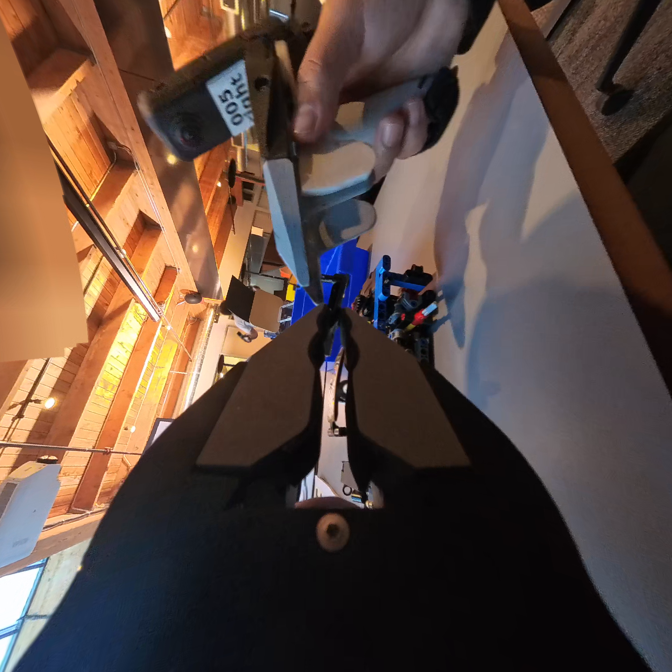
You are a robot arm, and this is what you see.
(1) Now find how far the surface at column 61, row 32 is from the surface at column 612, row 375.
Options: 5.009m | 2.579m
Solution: 5.009m
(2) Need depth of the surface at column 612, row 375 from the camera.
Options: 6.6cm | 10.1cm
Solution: 10.1cm
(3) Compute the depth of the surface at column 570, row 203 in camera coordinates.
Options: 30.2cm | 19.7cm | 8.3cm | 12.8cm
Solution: 12.8cm
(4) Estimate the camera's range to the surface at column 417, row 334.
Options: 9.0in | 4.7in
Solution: 9.0in
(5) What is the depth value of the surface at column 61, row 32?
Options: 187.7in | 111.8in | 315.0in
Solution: 111.8in
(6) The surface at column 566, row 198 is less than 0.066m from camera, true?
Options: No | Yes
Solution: No
